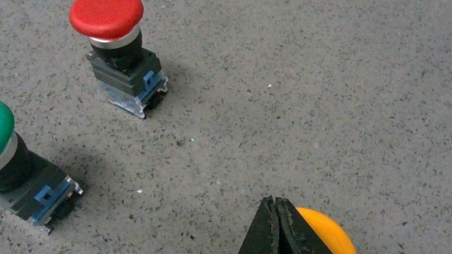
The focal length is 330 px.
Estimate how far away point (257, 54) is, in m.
0.27
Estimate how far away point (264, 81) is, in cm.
25.0
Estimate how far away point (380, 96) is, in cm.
24.6
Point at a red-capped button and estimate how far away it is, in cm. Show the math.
Location: (105, 13)
Opposite edges: (69, 13), (142, 13)
Apparent size = 142 - 69 = 73 px
Physical size ≈ 3.7 cm
Depth = focal length * physical size / apparent size = 330 * 3.7 / 73 = 16.7 cm
